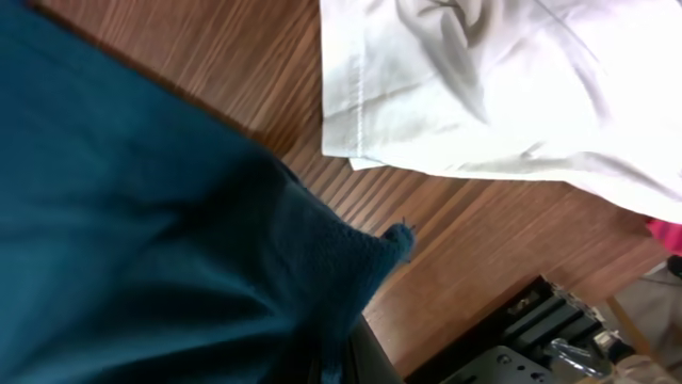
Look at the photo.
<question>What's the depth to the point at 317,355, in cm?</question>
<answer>6.4</answer>
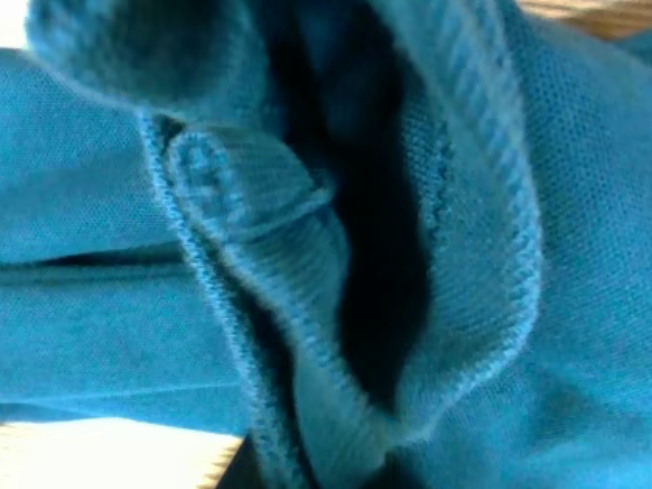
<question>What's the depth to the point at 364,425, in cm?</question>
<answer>7.4</answer>
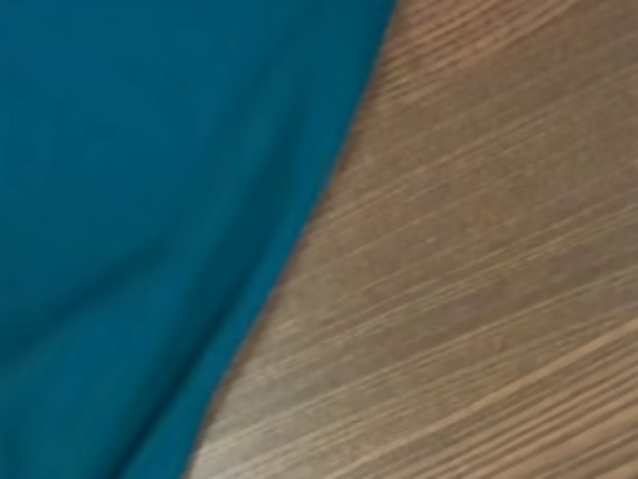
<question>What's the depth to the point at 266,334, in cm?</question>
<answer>32.1</answer>
